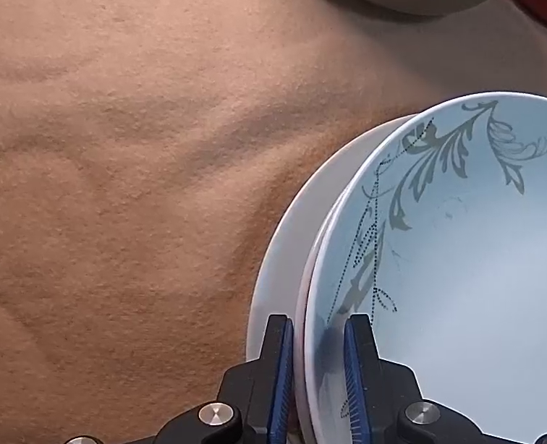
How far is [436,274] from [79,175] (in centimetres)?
13.9

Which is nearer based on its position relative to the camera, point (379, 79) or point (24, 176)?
point (24, 176)

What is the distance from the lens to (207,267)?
0.160m

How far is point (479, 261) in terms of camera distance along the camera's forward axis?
152 millimetres

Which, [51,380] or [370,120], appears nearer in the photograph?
[51,380]

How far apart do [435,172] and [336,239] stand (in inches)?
2.00

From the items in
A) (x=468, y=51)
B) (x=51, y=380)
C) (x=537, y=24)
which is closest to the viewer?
(x=51, y=380)

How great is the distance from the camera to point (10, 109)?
0.546ft

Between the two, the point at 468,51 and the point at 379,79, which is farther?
the point at 468,51

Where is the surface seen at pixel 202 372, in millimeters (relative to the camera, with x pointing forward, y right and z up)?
(148, -25, -52)

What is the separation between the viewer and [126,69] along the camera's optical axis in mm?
181

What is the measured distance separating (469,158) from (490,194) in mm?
19

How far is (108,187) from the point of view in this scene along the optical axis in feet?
0.539

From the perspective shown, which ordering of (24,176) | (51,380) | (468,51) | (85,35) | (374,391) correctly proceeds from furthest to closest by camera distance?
(468,51) → (85,35) → (24,176) → (51,380) → (374,391)

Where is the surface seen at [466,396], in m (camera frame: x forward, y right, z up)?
(0.137, 0.066, -0.062)

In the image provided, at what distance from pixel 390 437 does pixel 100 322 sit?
11.2 cm

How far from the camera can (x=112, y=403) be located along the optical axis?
13.9 centimetres

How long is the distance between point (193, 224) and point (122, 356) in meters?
0.055

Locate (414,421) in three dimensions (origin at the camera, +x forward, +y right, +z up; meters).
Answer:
(0.073, 0.025, -0.037)

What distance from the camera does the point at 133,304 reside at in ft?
0.497

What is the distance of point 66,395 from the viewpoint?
0.451 feet

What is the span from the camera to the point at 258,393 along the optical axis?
8.6cm

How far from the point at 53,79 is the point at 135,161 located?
0.059m
